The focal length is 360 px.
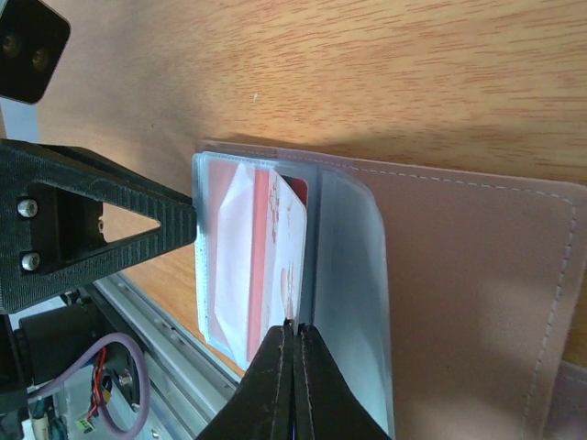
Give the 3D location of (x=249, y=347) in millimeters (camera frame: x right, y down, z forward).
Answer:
(-17, 54, 150)

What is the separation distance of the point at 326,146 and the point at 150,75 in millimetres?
143

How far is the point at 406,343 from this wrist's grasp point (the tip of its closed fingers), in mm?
40

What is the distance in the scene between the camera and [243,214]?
0.460 feet

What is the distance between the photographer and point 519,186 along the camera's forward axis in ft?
0.27

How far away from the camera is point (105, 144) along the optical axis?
29.3 cm

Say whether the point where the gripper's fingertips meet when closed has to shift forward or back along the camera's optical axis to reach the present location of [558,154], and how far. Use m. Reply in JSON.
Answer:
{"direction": "back", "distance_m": 0.018}

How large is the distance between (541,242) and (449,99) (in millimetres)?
41

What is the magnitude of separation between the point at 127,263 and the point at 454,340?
0.414ft

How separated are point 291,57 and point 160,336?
241 mm

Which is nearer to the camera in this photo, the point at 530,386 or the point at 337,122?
the point at 530,386

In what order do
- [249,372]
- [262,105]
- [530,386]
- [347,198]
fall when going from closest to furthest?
1. [249,372]
2. [530,386]
3. [347,198]
4. [262,105]

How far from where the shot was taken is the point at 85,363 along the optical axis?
33.1 cm

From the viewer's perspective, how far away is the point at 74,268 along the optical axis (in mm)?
143

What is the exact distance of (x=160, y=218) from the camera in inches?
6.01

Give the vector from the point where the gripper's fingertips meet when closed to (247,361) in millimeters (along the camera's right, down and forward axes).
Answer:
(-19, 28, 58)

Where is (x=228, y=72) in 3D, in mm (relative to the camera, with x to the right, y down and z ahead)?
(-27, -64, 158)

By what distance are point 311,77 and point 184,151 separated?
9.9 cm

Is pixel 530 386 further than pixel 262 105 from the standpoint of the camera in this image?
No

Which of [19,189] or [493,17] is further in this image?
[19,189]

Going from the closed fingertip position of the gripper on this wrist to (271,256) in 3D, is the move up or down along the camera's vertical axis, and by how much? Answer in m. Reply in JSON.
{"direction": "up", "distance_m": 0.020}

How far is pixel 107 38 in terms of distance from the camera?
254 millimetres

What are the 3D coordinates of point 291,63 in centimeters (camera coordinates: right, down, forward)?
(0.0, -5.6, 13.0)

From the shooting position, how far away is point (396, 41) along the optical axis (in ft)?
0.33

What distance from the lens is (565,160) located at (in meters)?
0.08

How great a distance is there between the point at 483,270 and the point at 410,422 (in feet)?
0.19

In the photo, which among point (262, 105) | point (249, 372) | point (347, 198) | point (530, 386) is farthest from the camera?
point (262, 105)
